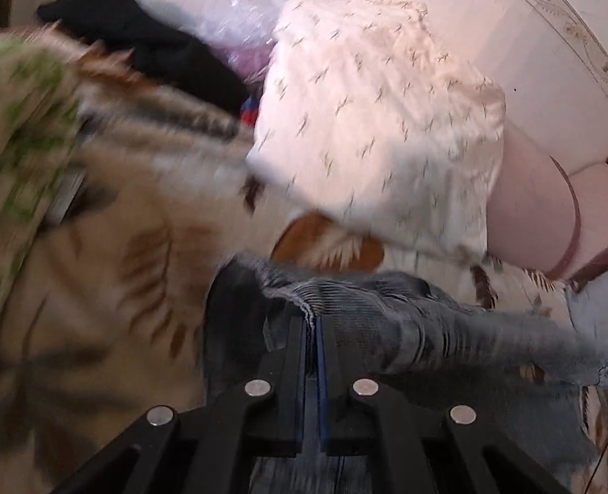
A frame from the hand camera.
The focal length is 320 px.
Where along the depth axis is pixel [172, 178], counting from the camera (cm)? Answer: 31.9 centimetres
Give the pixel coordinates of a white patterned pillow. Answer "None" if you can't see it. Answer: [381, 116]
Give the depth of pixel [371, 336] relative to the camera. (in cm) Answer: 12.2 centimetres
